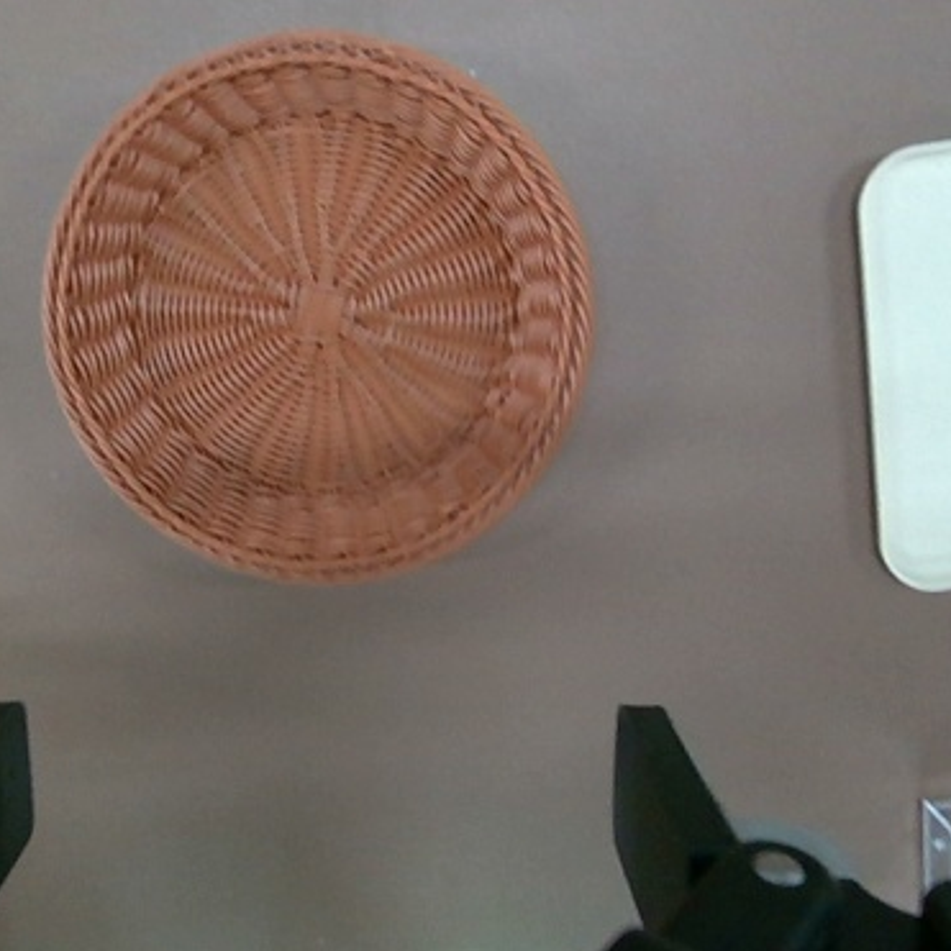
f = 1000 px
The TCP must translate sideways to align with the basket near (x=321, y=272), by three centimetres to the left.
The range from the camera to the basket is fifty-seven centimetres.
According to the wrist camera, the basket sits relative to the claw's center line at six centimetres up.
